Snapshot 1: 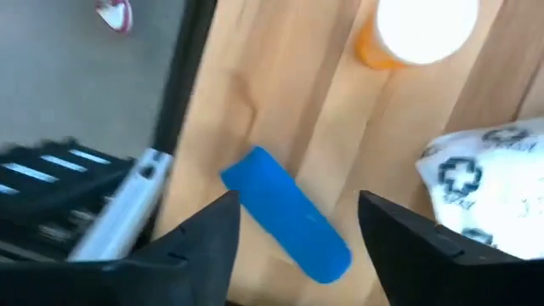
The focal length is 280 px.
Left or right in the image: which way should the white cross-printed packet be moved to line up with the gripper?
Left
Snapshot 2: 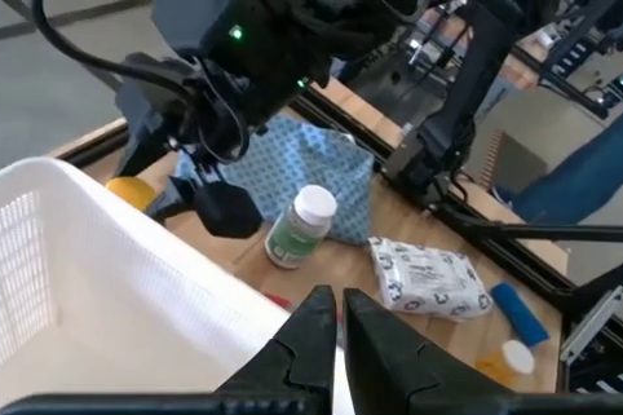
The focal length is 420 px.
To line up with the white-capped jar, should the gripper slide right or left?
Left
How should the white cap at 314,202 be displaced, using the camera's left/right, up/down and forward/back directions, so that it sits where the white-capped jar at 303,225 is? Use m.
Left by 0.014m, down by 0.028m, forward by 0.000m
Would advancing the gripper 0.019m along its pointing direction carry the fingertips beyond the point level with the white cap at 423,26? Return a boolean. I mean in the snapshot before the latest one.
False
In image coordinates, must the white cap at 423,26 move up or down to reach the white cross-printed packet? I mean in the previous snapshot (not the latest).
Down
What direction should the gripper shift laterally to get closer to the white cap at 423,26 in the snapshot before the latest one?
Right
